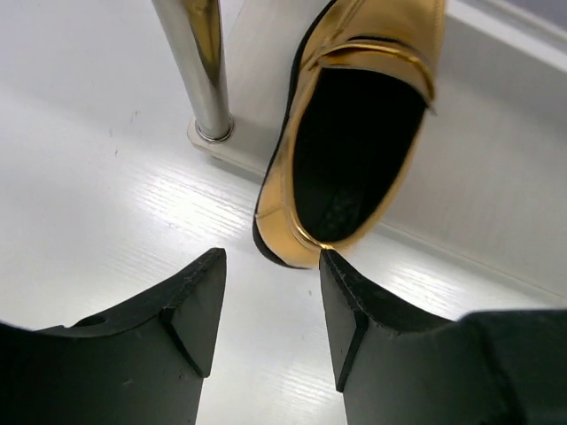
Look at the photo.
How far do the fingertips need to slide left or right to match up with the silver shelf leg? Measure in cm. Digits only. Positive means right.
=> -3.1
Fingertips to the gold loafer: how far? Measure in cm. Digits only.
=> 12.6
What's the remaining forward stroke to the silver shelf leg? Measure in cm. Digits only.
=> 6.4
